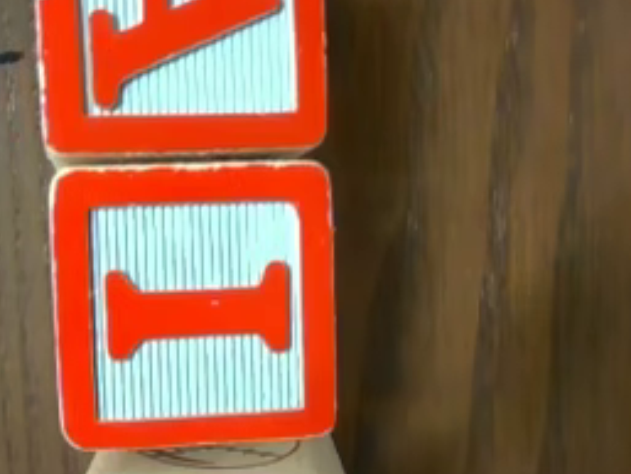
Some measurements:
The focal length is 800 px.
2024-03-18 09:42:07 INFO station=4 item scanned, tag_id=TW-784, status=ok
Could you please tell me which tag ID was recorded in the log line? The recorded tag ID is TW-784.
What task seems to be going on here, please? It looks like letter blocks are being lined up in a row, perhaps to spell something.
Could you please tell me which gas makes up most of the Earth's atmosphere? Nitrogen makes up most of the Earth's atmosphere.
Camera-to-block seen at (175, 18) range in metres? 0.079 m
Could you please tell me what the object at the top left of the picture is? It is a red-bordered letter block that is only partly in view.
camera to the point at (548, 399) distance pls
(Unit: metres) 0.123 m
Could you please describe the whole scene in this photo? Two blocks with red borders and raised red letters on pale striped panels sit end to end on the left, and the top one is cut off by the edge of the photo. Below them, part of a cream surface with a dark line drawing is visible. The background is a brown surface with a wood grain.
What's the z-distance of the point at (74, 322) from the camera in metres? 0.075 m
